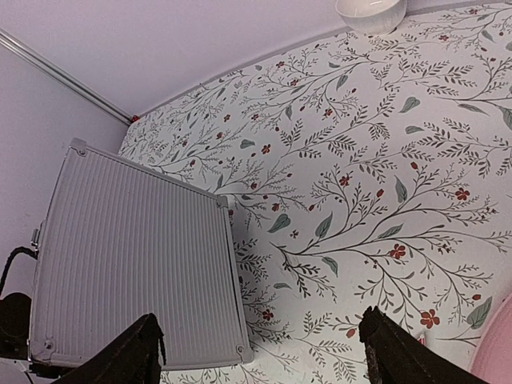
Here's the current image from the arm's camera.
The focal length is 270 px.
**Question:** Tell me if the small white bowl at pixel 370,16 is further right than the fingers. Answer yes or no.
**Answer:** yes

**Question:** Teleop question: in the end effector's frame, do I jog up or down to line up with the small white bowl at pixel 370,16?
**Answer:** up

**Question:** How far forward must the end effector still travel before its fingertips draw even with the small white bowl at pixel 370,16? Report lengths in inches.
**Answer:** 12.8 in

